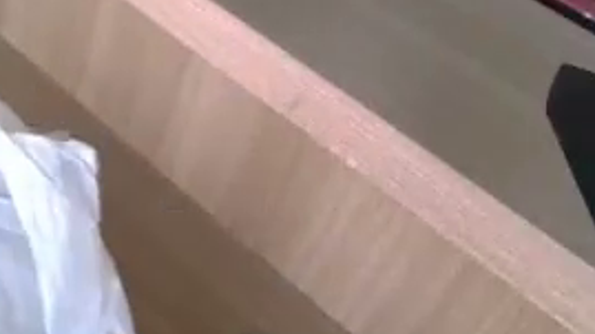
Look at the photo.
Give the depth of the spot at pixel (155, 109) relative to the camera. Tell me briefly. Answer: 22 inches or so.
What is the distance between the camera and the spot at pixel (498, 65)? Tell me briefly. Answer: 13 inches.
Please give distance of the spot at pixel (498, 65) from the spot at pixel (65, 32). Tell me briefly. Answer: Straight line: 16 inches.
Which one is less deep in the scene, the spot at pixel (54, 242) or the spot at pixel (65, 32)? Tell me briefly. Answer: Going with the spot at pixel (54, 242).
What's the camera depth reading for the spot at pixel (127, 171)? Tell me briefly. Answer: Looks like 23 inches.
